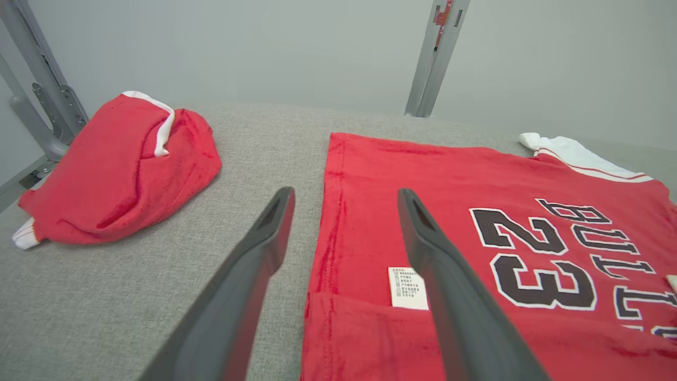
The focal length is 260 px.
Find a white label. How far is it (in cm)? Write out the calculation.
Location: (408, 286)
Opposite edges: (405, 267), (410, 308)
Size in the image = sqrt((410 - 405)**2 + (308 - 267)**2) = 41 px
True size ~ 2.9 cm
Depth = focal length * true size / size in the image = 260 * 2.9 / 41 = 18.4 cm
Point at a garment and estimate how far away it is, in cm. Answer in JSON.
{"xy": [139, 163], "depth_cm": 21.6}
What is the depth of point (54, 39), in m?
0.628
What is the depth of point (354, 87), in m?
0.693
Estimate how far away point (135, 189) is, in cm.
20.4
